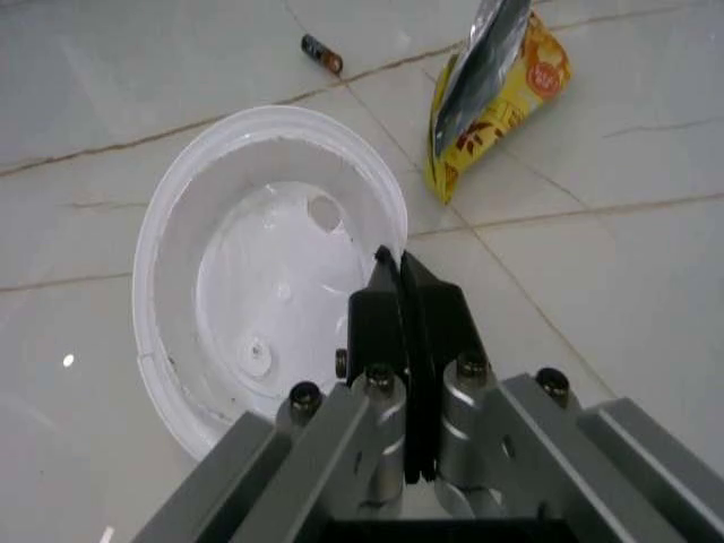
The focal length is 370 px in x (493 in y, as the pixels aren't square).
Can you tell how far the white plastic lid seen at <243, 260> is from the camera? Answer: About 0.169 meters
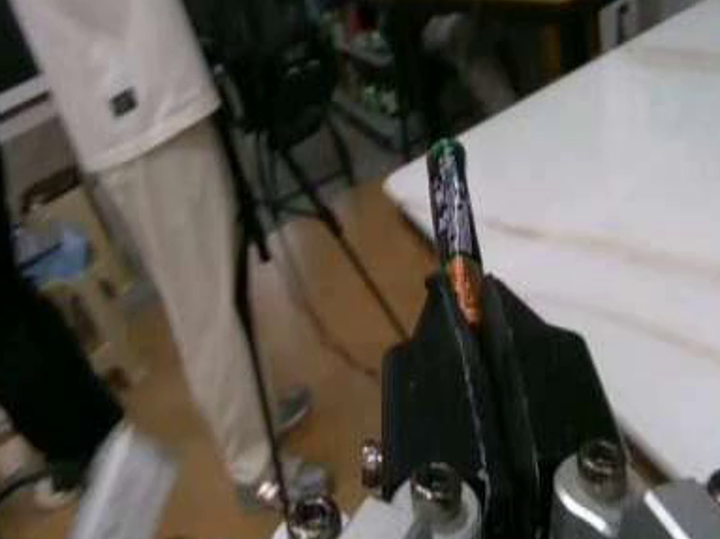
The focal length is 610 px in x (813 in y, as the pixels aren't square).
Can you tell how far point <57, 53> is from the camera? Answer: About 1.163 meters
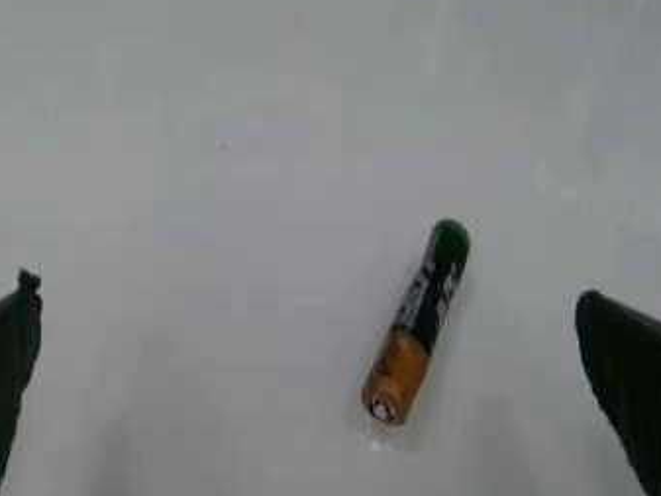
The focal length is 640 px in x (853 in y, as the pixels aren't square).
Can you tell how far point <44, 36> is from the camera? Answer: About 0.218 meters
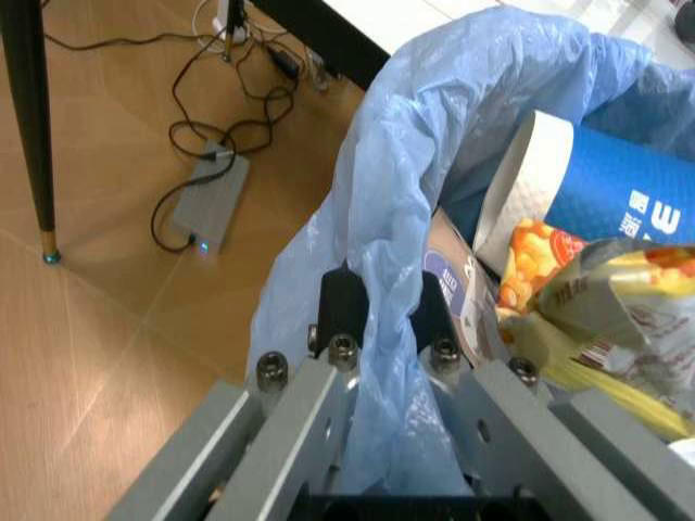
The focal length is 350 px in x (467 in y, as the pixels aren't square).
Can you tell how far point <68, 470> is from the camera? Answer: About 0.701 meters
